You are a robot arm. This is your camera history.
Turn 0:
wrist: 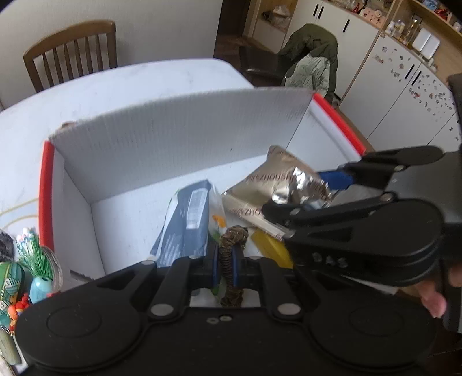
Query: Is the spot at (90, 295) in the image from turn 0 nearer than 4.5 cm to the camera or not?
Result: nope
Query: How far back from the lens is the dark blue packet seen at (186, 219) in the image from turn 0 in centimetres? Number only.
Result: 15.6
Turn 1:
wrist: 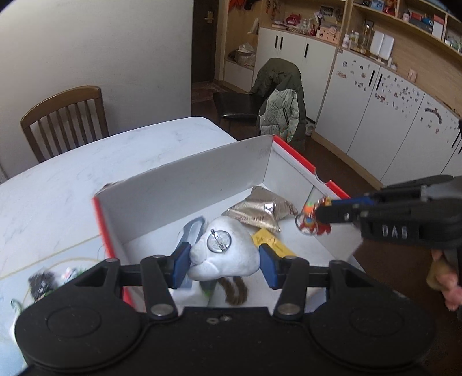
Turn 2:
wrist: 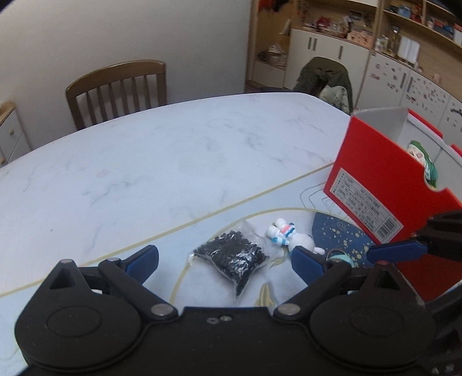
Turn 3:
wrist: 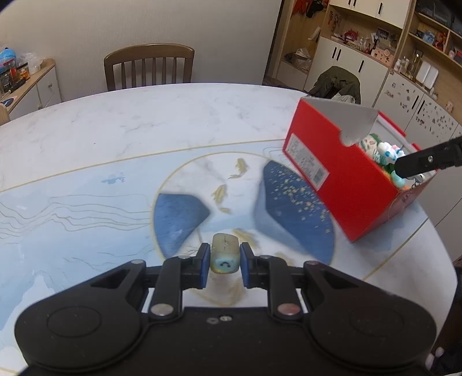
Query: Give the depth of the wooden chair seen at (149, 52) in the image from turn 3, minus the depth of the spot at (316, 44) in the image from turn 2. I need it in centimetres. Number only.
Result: -86.8
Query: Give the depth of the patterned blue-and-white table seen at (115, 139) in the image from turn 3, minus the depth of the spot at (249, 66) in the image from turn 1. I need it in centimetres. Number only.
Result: -191.7
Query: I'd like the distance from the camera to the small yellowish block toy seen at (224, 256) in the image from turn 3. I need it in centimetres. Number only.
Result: 14.3
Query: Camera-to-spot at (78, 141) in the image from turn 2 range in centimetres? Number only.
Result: 31.8
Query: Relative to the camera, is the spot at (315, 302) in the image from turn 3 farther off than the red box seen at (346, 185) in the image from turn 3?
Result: nope
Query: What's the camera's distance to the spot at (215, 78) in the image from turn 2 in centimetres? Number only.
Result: 110.3
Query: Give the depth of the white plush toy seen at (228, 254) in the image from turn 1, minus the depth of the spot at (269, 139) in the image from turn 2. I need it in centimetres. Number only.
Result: -19.1
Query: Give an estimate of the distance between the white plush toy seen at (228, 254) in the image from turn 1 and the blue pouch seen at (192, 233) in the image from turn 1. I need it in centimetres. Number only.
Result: 11.3
